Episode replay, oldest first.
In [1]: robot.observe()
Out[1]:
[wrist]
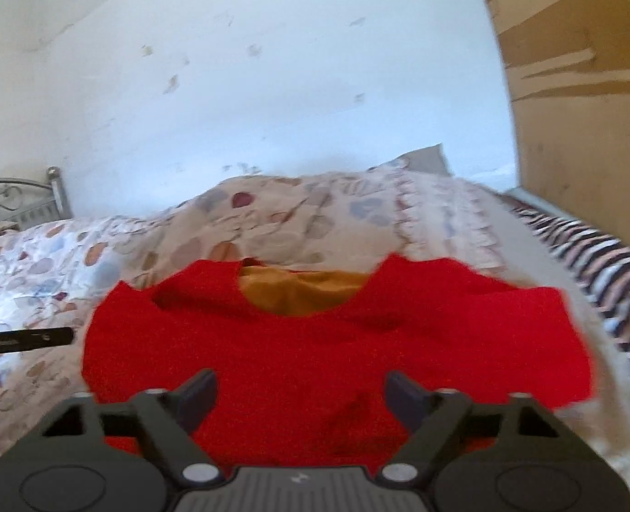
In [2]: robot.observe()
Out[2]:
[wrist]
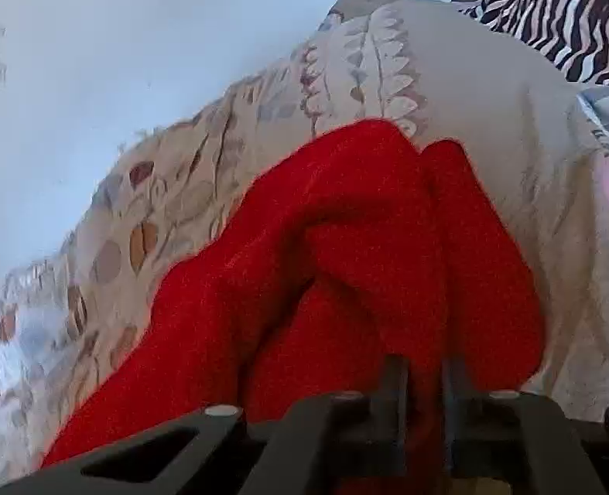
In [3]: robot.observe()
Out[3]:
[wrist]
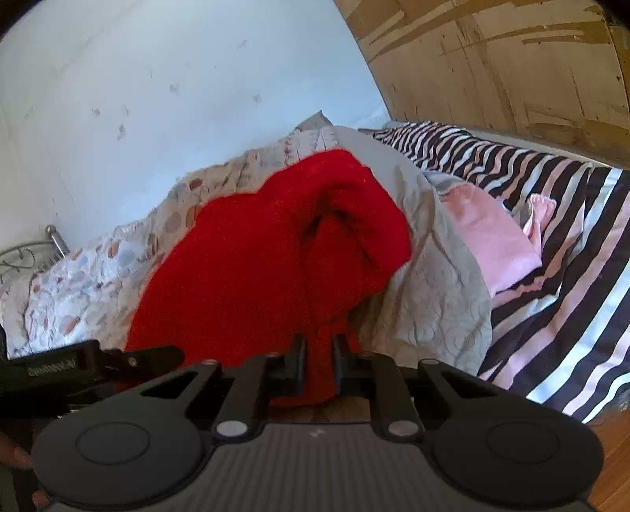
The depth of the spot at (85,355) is 0.11 m.
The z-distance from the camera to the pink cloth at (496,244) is 0.21 m.
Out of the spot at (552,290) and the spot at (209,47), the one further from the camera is the spot at (209,47).
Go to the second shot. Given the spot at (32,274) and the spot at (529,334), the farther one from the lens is the spot at (32,274).
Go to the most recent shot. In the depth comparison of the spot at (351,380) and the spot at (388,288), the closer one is the spot at (351,380).
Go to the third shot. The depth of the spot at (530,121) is 0.46 m.
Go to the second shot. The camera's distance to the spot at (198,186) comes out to 0.66 m.
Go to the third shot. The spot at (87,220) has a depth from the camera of 1.44 m.
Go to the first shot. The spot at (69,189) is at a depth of 1.55 m.
